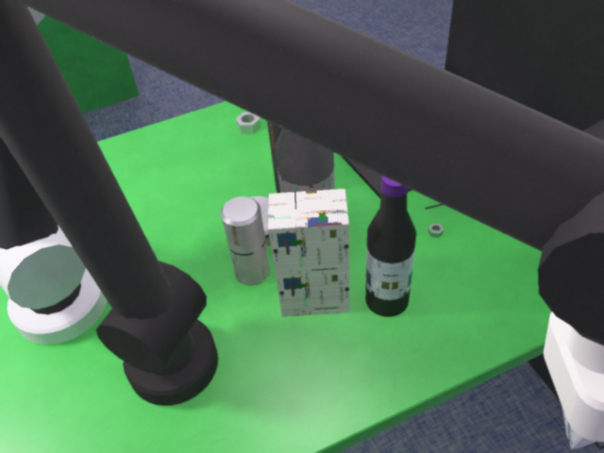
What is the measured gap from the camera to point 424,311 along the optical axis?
0.829 meters

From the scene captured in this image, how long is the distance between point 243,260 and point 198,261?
11.2cm

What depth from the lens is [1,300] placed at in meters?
0.887

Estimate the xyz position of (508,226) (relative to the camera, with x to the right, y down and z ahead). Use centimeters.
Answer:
(11.2, 0.0, 33.1)

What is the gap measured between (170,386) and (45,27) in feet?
5.652

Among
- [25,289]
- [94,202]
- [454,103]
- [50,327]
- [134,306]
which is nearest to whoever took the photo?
[454,103]

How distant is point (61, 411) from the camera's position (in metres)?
0.764

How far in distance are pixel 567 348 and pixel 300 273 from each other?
15.30 inches

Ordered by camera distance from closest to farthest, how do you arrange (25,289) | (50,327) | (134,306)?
(134,306), (25,289), (50,327)

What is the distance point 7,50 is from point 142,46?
0.156 metres

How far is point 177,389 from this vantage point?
28.99 inches

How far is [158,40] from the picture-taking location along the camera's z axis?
0.346 m

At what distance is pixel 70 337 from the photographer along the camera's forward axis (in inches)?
32.53

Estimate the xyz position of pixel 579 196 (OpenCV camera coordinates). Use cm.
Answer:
(14.0, -1.5, 30.8)

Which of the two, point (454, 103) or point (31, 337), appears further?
point (31, 337)

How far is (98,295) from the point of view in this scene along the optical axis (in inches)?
33.16

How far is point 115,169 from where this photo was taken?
1067 mm

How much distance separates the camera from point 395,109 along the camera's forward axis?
0.320 meters

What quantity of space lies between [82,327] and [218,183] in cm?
32.7

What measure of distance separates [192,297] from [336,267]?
0.595ft

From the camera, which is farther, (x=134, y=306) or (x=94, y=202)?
(x=134, y=306)

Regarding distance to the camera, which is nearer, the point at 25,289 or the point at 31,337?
the point at 25,289

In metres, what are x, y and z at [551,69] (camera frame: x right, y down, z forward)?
(0.438, -0.276, 1.074)
